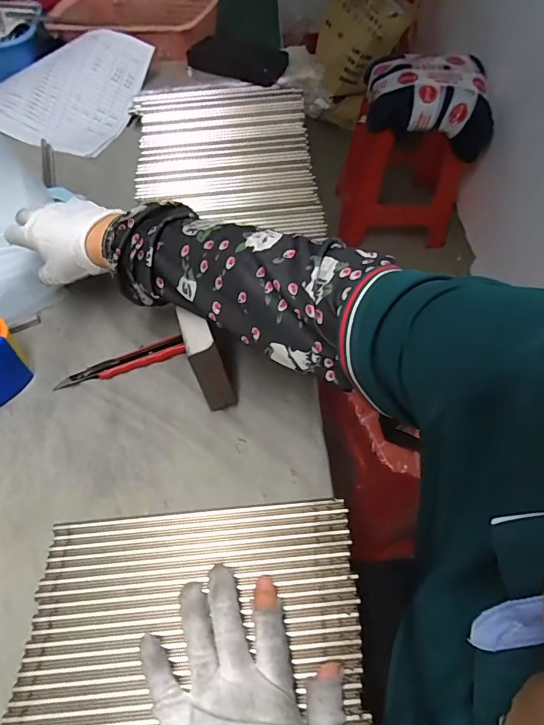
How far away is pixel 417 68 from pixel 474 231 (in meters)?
0.547

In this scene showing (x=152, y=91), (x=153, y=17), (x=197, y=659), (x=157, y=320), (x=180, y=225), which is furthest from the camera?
(x=153, y=17)

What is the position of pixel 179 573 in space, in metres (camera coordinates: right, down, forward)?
(-0.070, 0.158, 0.308)

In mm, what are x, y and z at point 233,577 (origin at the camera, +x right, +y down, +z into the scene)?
(-29, 156, 301)

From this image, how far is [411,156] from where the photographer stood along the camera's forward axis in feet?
4.562

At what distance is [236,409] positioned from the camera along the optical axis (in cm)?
39.3

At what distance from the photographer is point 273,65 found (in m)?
0.675

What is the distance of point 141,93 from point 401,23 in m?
1.451

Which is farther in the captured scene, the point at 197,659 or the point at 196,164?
the point at 196,164

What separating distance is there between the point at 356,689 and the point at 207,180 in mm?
565

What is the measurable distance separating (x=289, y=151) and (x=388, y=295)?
1.349 feet

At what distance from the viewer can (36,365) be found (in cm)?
41.8

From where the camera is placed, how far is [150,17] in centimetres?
86.7

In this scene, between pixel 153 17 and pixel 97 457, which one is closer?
pixel 97 457

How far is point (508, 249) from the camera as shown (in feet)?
4.664

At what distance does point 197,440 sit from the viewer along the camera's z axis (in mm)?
375

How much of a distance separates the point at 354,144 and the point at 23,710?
5.022 ft

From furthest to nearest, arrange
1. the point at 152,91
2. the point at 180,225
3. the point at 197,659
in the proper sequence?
the point at 152,91, the point at 180,225, the point at 197,659

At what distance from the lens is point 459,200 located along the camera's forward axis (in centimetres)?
148.7

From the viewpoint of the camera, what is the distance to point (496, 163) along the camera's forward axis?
54.56 inches

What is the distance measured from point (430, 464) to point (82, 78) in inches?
29.63

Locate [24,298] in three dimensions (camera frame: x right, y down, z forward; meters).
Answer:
(-0.276, -0.070, 0.464)

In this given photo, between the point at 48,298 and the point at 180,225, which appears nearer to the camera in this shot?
the point at 180,225
